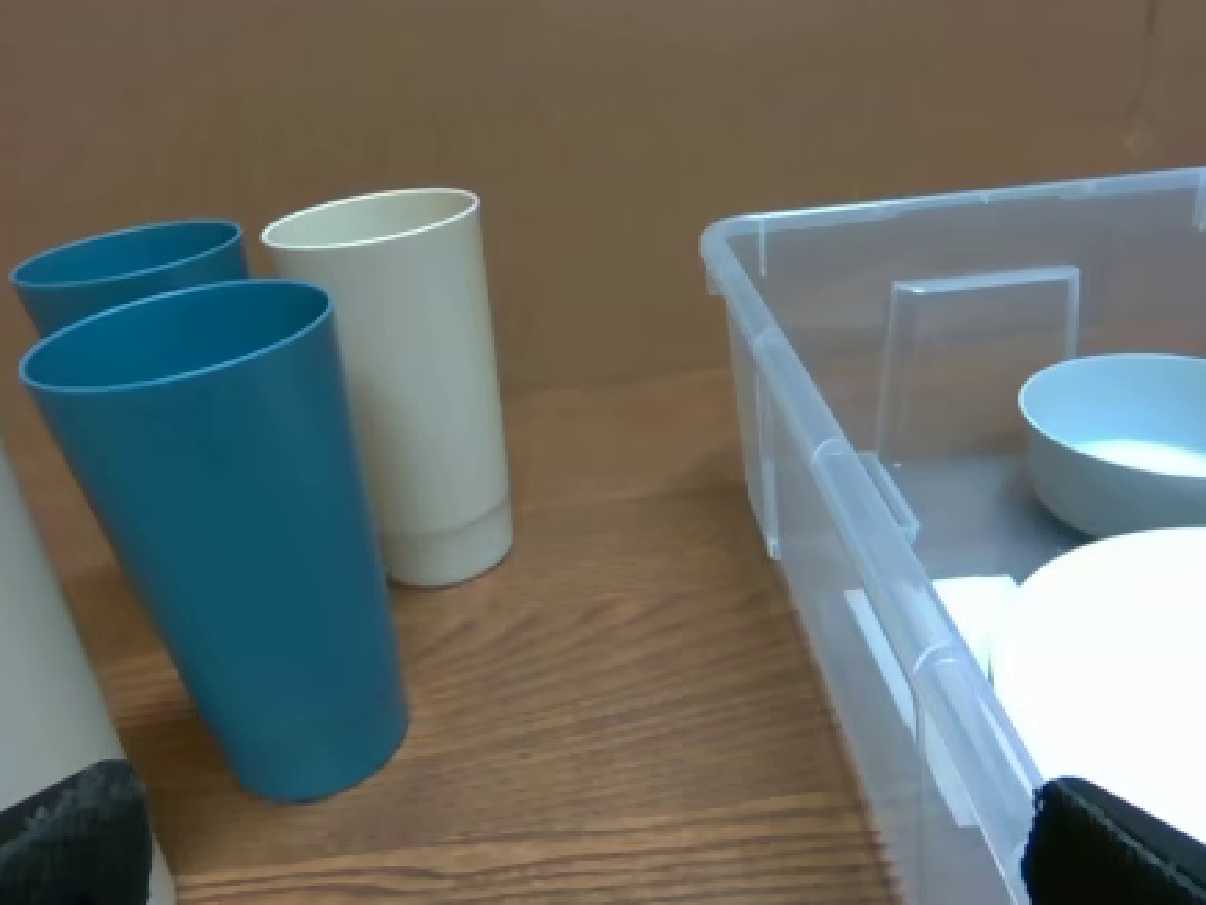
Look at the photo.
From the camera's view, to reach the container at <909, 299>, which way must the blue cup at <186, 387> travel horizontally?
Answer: Right.
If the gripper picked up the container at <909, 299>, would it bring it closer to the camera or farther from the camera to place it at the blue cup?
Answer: Closer.
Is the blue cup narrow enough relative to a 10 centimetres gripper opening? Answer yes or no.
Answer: Yes.
